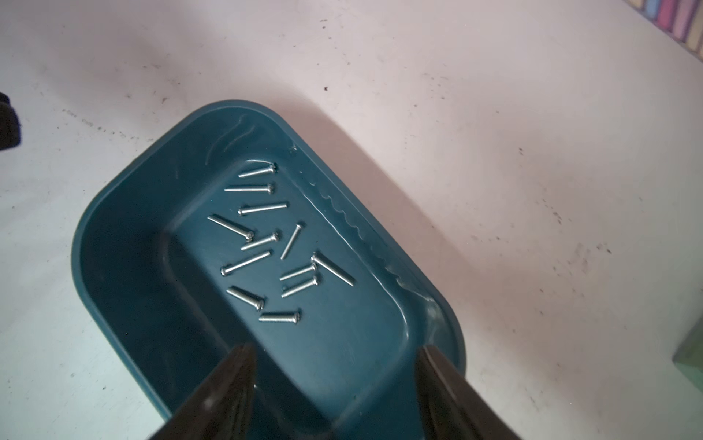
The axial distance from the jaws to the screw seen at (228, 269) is 108 millimeters.
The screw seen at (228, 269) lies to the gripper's left.
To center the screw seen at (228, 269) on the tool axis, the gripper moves 98 millimeters to the left and 42 millimeters down.
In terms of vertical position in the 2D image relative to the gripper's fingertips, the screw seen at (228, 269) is further up.
